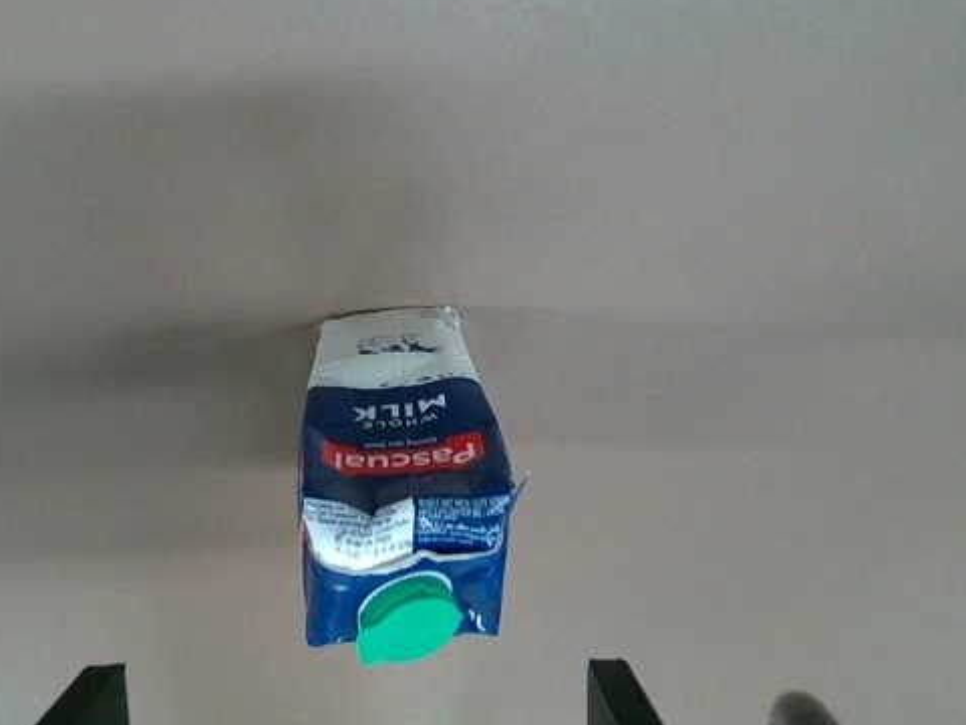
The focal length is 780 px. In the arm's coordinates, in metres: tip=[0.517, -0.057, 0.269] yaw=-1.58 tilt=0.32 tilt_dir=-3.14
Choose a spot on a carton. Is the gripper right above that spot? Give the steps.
Carton: at (405, 488)
Where the gripper would land: (381, 285)
Error right in the image ≈ 0.011 m
Error up in the image ≈ -0.009 m
Image right, in the arm's axes = (cos(yaw), sin(yaw)) = (cos(-1.58), sin(-1.58)) = (-0.009, -1.000)
Image up, in the arm's axes = (-sin(yaw), cos(yaw)) = (1.000, -0.009)
Move = error right * image right + error up * image up = 0.011 * (-0.009, -1.000) + (-0.009) * (1.000, -0.009) = (-0.009, -0.011) m
Goal = tip + move = (0.517, -0.057) + (-0.009, -0.011) = (0.508, -0.068) m
Distance to move = sqrt((-0.009)^2 + (-0.011)^2) = 0.014 m
Lined up (within 0.02 m)? 0.014 < 0.02, so yes
